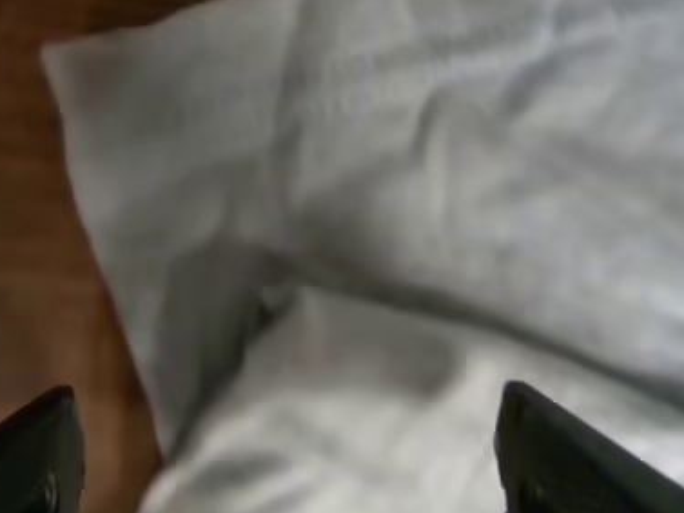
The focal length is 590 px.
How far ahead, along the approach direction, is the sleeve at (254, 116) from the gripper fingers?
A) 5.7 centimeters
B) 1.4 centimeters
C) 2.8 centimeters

C

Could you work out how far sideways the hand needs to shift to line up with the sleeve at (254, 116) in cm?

Left: 0.6 centimeters

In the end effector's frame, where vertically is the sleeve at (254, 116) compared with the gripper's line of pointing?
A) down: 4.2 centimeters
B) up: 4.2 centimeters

B

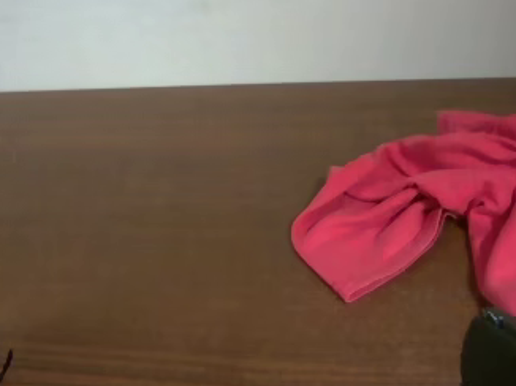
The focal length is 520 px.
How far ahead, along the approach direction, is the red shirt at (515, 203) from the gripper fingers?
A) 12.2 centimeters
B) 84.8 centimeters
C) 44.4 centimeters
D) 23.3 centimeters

D

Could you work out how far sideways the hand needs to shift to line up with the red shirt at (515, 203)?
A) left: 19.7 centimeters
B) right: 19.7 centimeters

B

